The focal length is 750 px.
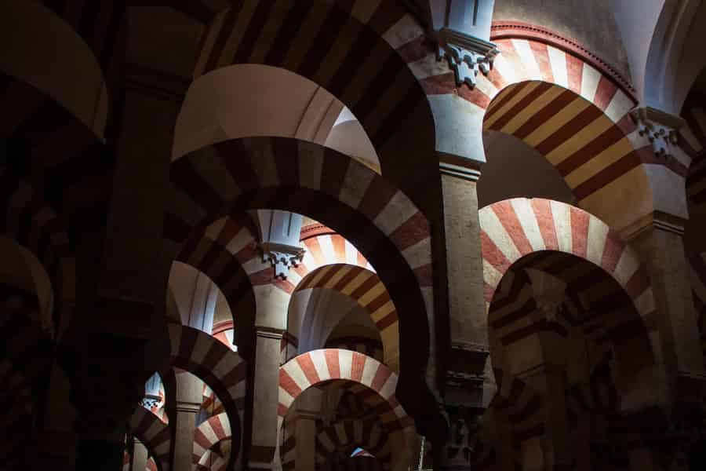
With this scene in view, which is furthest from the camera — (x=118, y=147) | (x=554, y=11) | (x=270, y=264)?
(x=270, y=264)

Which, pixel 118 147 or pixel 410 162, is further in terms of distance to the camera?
pixel 410 162

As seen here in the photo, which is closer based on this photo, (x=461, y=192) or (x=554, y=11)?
(x=461, y=192)

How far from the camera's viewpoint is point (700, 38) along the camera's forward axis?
22.1 ft

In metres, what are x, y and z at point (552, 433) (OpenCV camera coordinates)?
(2.05, 2.03, 7.70)

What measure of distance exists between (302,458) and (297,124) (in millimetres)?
5008

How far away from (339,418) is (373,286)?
5.74 meters

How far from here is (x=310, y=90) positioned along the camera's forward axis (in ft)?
23.5

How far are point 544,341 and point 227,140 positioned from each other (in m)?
4.73

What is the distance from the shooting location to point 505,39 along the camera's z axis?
5938mm

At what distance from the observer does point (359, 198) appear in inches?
190

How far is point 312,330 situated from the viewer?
11.6m

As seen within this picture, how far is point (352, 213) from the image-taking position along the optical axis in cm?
483

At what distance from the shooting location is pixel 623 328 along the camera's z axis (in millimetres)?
6078

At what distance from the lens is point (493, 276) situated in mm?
5246

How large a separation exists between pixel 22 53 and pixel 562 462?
610 cm

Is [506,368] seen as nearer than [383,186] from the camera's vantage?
No

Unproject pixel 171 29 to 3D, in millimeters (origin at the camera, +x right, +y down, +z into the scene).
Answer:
(-824, -934, 3406)

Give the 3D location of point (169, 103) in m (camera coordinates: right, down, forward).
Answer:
(-0.83, -0.60, 3.38)

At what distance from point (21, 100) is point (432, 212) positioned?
2572 mm

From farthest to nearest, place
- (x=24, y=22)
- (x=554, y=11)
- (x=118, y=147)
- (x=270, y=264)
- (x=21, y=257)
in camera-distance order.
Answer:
(x=21, y=257), (x=270, y=264), (x=554, y=11), (x=24, y=22), (x=118, y=147)

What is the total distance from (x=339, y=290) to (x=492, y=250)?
429cm

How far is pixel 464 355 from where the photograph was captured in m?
4.54
